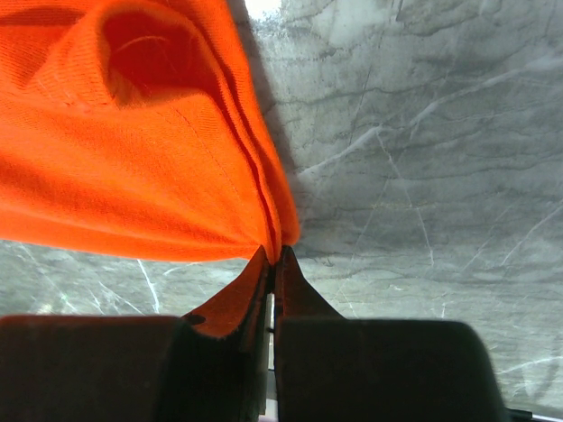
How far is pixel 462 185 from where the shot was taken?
0.100m

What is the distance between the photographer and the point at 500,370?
20.5 cm

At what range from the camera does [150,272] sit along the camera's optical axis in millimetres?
201

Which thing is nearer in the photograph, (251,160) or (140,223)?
(251,160)

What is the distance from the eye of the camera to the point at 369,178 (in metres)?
0.106

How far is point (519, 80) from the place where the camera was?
0.073m

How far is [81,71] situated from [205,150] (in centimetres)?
3.7

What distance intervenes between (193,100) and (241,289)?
0.052 metres

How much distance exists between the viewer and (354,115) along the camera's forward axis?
0.090 meters

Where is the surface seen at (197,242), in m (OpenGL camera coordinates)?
(-0.034, -0.013, -0.146)

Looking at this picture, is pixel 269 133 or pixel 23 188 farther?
pixel 23 188

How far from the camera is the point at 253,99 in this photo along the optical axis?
9.1 centimetres

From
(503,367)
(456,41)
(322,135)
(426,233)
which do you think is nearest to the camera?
(456,41)

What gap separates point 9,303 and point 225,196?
337mm

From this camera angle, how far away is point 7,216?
0.518ft

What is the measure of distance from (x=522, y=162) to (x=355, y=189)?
4.5 centimetres

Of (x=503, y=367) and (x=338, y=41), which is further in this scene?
(x=503, y=367)

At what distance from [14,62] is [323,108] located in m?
0.080

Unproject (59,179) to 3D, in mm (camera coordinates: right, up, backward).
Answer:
(-85, 12, -136)

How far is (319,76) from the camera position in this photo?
0.083 meters

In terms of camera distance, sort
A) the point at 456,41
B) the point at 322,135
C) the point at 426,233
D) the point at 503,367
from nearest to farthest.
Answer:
1. the point at 456,41
2. the point at 322,135
3. the point at 426,233
4. the point at 503,367

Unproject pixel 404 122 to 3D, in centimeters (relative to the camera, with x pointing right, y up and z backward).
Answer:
(3.1, 2.2, -8.8)
